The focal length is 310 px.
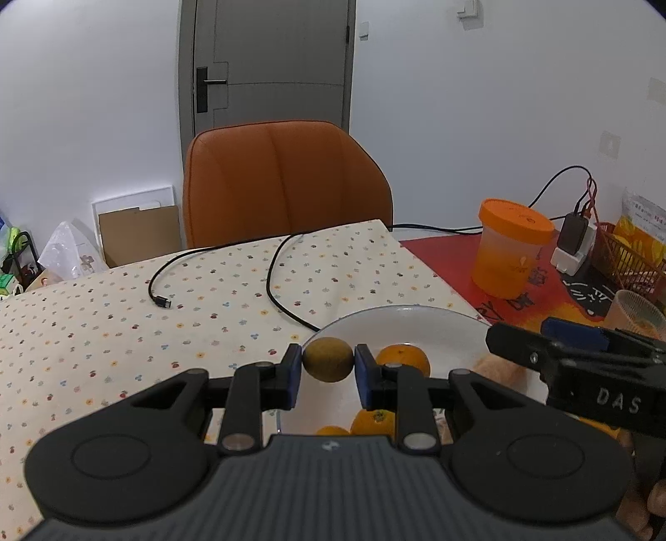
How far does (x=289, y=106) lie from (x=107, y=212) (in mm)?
1081

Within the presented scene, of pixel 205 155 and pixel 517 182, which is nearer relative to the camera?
pixel 205 155

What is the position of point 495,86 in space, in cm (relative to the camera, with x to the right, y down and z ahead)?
(49.1, -57.0, 69.3)

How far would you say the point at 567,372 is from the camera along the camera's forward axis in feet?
0.292

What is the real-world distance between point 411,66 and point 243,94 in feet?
2.624

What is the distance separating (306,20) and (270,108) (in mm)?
529

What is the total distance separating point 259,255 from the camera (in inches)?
16.14

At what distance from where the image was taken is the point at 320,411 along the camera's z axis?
199mm

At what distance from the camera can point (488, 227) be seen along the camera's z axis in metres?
0.331

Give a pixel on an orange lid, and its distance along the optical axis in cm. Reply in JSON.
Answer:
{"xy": [517, 218], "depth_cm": 31.2}

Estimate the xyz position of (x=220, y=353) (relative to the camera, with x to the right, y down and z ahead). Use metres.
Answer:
(-0.099, 0.067, 0.260)

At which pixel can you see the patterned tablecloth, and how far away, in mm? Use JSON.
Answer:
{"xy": [125, 325], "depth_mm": 277}

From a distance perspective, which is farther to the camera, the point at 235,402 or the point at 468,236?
the point at 468,236

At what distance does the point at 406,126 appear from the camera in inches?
45.18

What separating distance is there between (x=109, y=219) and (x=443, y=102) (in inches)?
62.14

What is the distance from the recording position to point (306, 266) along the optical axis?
39.0 centimetres

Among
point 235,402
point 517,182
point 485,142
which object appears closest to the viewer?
point 235,402

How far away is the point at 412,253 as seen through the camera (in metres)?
0.446

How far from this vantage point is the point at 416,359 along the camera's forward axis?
8.44 inches
